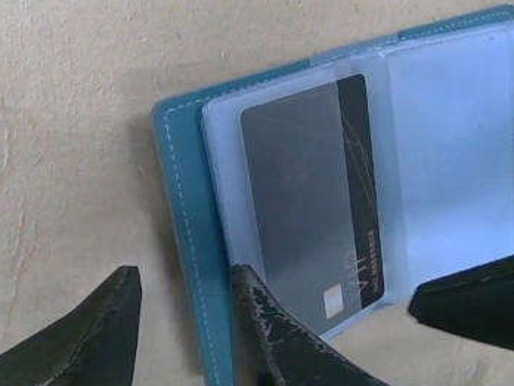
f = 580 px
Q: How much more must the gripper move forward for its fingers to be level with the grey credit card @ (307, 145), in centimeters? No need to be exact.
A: 5 cm
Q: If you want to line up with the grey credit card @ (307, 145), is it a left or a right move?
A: Right
